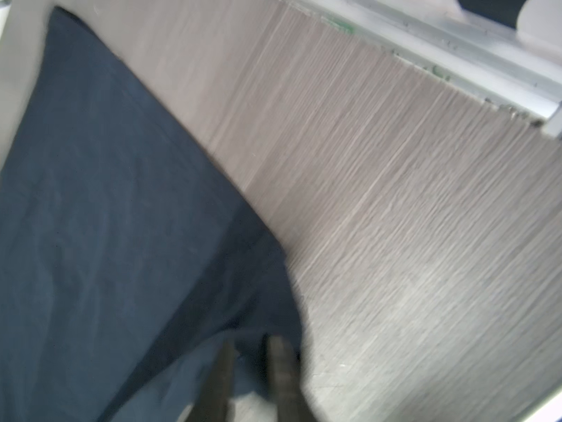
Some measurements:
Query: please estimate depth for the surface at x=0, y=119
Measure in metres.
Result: 0.327 m
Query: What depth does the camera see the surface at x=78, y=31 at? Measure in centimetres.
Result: 27.0 cm
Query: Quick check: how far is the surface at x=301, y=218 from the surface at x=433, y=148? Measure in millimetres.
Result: 104 mm
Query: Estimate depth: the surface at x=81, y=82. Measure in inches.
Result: 10.6 in
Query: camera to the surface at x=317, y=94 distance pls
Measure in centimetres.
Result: 19.6 cm
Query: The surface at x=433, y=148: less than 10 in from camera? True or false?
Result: true
